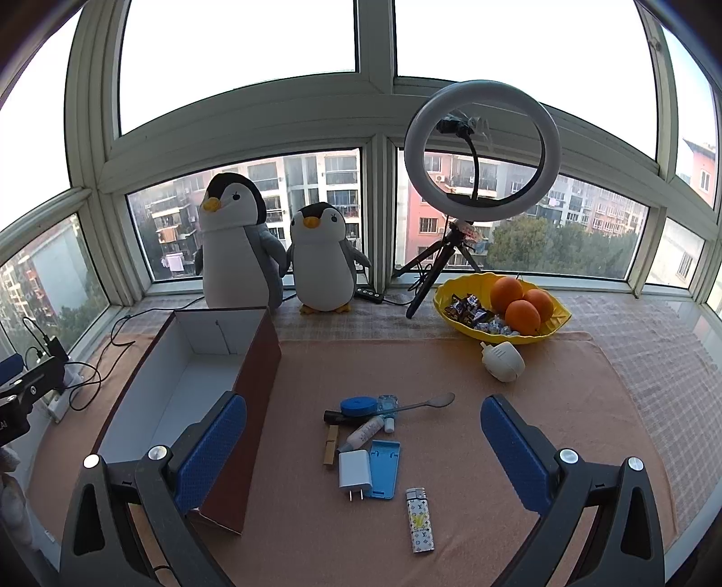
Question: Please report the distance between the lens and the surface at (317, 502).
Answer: Roughly 27.0 centimeters.

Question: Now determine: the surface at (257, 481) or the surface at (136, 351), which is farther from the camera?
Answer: The surface at (136, 351).

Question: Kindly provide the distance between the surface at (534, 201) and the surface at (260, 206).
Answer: Roughly 50.2 centimeters.

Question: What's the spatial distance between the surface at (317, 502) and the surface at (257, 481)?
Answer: Roughly 8.1 centimeters.

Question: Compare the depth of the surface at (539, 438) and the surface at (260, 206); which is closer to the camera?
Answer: The surface at (539, 438).

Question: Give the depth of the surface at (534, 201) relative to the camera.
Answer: Roughly 38.2 centimeters.

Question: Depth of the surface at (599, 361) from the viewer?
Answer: Roughly 41.3 centimeters.

